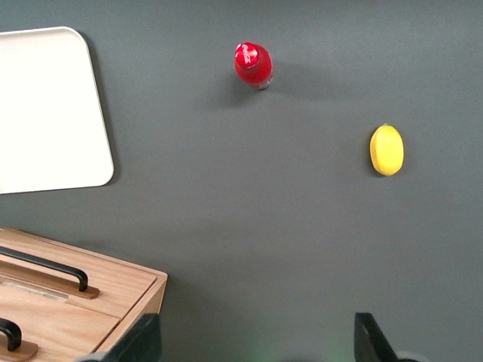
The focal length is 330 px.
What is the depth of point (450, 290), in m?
0.64
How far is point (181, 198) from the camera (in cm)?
60.3
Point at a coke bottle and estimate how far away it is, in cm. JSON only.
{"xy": [253, 64], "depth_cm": 43.9}
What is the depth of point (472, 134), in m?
0.56
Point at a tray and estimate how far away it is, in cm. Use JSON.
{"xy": [39, 112], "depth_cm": 56.8}
